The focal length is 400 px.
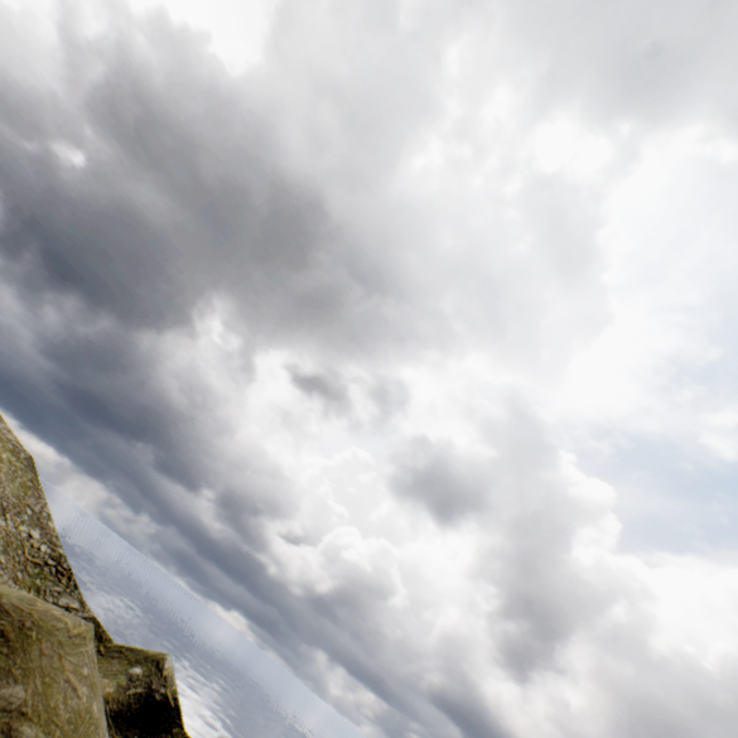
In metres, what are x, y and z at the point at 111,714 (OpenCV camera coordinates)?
(-18.12, 24.30, 27.81)

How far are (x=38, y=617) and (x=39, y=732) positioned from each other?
4429 mm

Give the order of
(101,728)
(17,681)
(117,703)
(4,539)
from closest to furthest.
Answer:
1. (17,681)
2. (101,728)
3. (117,703)
4. (4,539)

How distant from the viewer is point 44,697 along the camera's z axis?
47.9ft

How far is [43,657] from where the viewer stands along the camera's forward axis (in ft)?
50.5

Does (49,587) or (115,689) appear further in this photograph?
(49,587)

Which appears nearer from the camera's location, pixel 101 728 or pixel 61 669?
pixel 61 669

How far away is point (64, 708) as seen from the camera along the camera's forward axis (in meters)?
15.2

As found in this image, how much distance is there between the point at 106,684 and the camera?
1143 inches

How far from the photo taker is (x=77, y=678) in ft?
53.8

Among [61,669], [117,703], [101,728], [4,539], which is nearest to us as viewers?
[61,669]

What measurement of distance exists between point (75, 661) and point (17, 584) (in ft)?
81.8

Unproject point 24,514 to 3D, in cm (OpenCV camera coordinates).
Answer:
(-3459, 1458, 3963)

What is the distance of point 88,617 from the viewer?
3609cm

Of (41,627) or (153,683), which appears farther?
(153,683)

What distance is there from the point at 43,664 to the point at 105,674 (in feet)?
68.6

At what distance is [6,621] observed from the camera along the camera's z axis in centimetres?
1511

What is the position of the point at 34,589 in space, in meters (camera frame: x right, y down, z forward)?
(-29.54, 19.50, 34.83)

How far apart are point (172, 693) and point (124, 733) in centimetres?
493

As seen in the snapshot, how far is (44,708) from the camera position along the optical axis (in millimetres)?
14335

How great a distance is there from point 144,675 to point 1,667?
2336cm

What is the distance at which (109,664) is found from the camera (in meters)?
31.8

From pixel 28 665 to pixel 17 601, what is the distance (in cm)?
370
